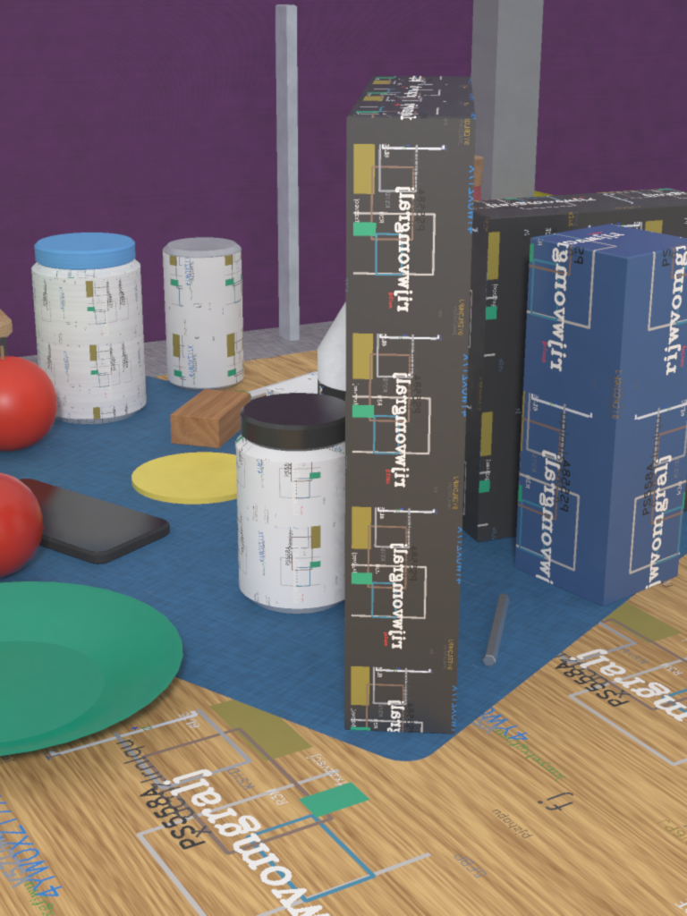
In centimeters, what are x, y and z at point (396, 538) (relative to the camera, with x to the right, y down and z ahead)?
(2.5, 3.8, 66.8)

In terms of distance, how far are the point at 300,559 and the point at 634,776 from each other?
0.232 metres

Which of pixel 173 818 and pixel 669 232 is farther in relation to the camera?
pixel 669 232

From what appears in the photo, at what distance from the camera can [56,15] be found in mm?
3711

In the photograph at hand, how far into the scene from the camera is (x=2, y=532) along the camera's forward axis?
2.752 feet

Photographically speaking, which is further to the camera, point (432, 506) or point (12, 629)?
point (12, 629)

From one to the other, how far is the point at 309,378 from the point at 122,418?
15.4 centimetres

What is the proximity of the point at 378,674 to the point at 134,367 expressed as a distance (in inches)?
20.67

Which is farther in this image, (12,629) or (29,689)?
(12,629)

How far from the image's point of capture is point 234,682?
75.1cm

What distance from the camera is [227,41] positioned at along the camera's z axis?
12.879ft

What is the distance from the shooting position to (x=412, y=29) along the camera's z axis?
13.616 feet

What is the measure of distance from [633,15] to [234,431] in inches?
146.60

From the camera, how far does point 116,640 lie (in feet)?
2.533

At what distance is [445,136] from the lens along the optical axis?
60.5 centimetres

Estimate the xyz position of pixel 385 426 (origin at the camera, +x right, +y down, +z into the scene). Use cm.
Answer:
(1.9, -1.4, 65.0)

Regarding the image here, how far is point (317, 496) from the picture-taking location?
79.8 cm
